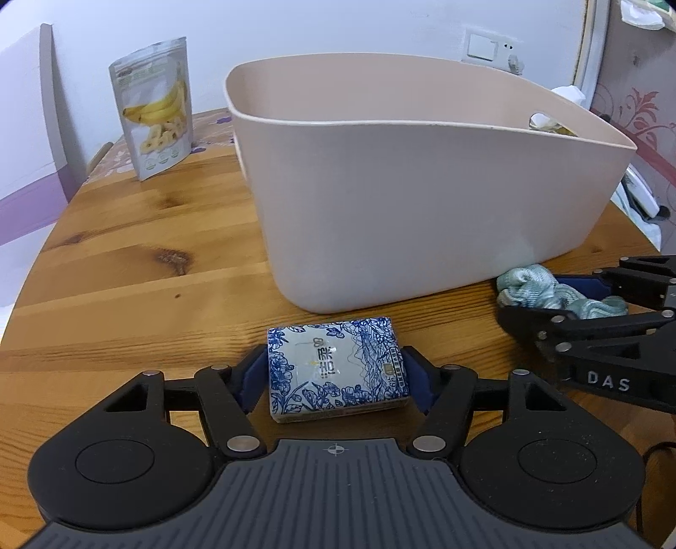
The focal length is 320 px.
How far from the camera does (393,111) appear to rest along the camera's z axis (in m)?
0.280

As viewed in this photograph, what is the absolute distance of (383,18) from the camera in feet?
1.378

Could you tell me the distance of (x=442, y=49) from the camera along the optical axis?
47.9cm

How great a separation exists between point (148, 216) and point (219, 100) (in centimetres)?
33.5

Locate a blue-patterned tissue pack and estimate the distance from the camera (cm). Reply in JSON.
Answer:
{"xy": [336, 374], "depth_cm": 13.0}

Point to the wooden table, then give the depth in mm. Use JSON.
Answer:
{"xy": [127, 262], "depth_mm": 216}

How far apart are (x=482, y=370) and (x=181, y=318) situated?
0.604ft

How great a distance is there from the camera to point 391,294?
6.71 inches

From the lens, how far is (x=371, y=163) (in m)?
0.100

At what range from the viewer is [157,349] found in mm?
166

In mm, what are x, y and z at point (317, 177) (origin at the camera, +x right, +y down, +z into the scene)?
(-6, -34, 103)

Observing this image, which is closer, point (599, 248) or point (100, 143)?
point (599, 248)

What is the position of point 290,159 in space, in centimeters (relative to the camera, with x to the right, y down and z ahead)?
(-1.5, -3.9, 9.9)

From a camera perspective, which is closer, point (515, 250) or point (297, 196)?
point (297, 196)

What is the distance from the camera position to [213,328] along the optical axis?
178 mm

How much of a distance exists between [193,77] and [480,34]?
567 mm

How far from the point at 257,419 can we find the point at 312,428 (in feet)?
0.087

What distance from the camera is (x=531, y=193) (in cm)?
13.1

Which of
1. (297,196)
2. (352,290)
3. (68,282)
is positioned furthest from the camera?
(68,282)
